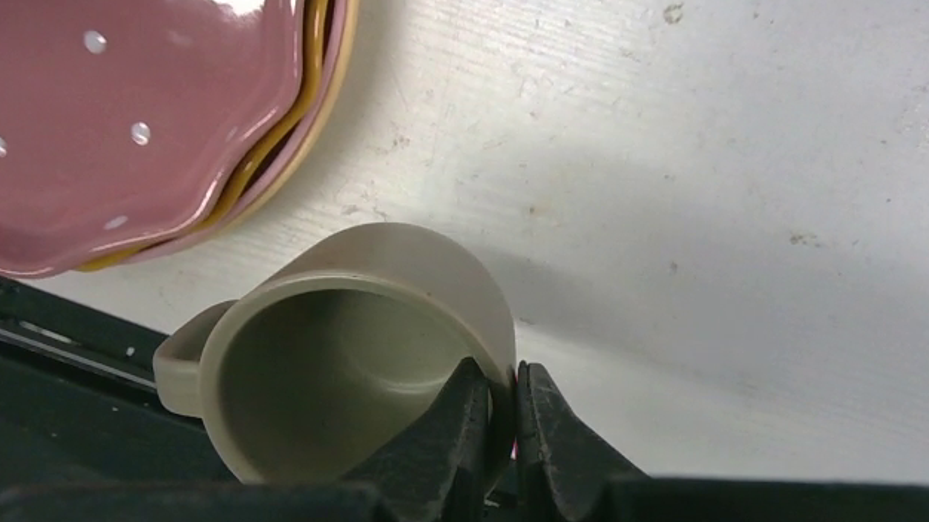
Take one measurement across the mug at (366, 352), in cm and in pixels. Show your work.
True span ≈ 8.1 cm
Edge pixels: (158, 351), (515, 353)
Span in pixels = √((515 - 158)² + (353 - 351)²) = 357 px
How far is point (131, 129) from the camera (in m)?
0.202
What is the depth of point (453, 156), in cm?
23.7
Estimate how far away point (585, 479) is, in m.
0.079
